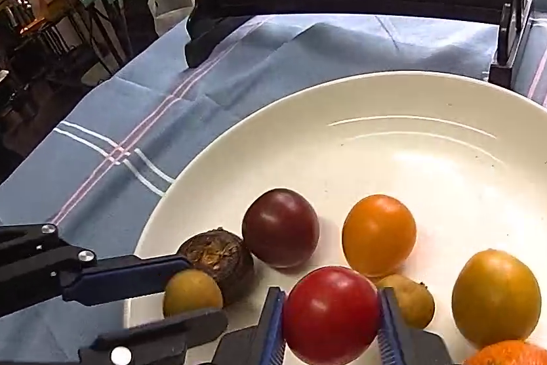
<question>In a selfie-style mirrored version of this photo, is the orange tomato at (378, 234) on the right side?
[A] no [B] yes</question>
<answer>A</answer>
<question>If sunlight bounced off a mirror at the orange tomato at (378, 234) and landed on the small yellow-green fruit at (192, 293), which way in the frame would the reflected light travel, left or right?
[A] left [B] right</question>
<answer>A</answer>
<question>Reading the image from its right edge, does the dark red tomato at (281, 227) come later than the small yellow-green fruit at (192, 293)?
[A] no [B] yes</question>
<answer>A</answer>
